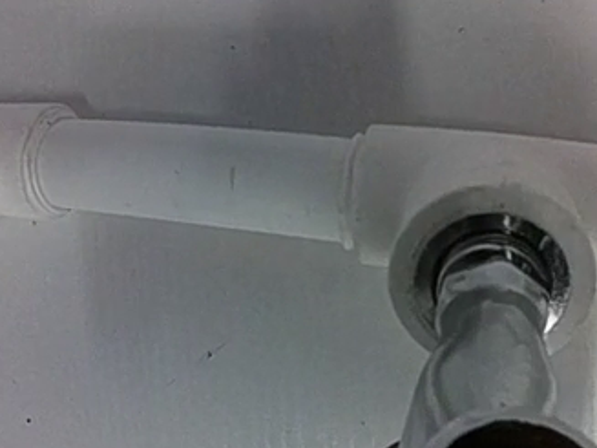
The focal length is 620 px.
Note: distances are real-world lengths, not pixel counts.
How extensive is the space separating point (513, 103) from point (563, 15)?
0.095 ft

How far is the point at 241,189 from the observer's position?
5.71 inches

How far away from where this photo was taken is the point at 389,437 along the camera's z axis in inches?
6.41

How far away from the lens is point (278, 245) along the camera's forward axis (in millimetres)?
170

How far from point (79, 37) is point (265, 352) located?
0.115 m

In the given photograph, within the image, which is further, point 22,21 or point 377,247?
point 22,21

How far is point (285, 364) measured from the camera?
17.0cm

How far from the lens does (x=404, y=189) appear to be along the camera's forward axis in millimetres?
132

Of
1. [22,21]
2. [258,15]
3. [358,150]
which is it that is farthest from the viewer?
[22,21]

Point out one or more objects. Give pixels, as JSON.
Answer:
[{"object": "chrome water faucet", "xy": [504, 434]}]

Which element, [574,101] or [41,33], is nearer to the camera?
[574,101]

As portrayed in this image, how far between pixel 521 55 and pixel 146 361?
13.8 centimetres

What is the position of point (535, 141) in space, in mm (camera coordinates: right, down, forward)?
(53, -19, 133)

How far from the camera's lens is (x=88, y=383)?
0.612 ft

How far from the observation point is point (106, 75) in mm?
184

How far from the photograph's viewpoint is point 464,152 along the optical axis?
123mm

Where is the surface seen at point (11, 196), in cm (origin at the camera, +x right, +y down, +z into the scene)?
(-7.9, -0.8, 15.9)

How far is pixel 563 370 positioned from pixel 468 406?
0.099 metres
